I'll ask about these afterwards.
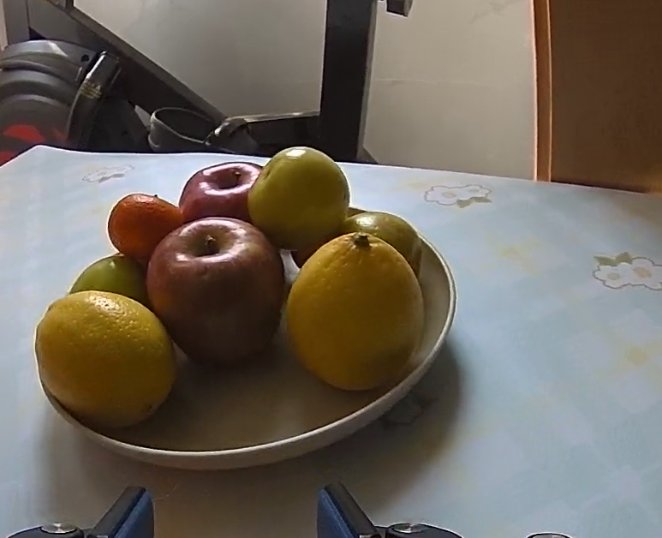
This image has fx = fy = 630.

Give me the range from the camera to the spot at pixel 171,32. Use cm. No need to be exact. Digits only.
119
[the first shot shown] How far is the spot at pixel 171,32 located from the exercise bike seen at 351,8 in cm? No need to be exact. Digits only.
56
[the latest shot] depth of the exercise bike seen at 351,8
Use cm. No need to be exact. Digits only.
77
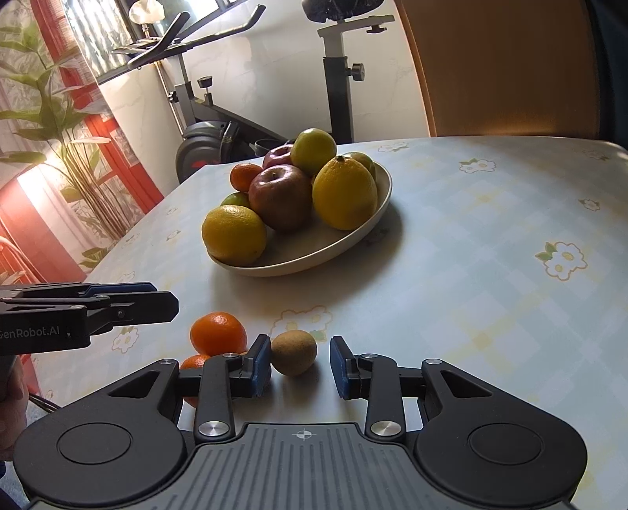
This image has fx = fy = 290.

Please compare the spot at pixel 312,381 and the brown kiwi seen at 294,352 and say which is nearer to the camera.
brown kiwi seen at 294,352
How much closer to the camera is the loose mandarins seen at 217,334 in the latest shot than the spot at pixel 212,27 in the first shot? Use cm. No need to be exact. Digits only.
97
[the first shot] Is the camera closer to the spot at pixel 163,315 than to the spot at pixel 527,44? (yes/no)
yes
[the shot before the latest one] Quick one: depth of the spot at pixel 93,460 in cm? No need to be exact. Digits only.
25
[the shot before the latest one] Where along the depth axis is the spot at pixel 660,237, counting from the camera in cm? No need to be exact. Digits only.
36
